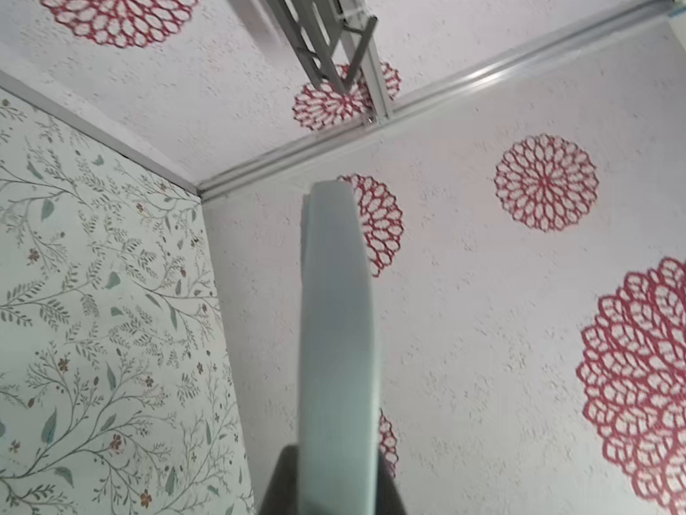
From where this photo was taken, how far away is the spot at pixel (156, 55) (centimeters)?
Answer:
Around 58.0 cm.
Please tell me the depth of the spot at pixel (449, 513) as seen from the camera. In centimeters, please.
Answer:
Around 76.4 cm.
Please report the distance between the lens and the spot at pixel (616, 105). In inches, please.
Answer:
Around 30.9 in.
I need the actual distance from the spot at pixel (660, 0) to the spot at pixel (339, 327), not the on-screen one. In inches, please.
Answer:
Around 39.4 in.
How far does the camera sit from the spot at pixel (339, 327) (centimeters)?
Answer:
Around 7.0 cm.
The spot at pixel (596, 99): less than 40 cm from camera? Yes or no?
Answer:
No.
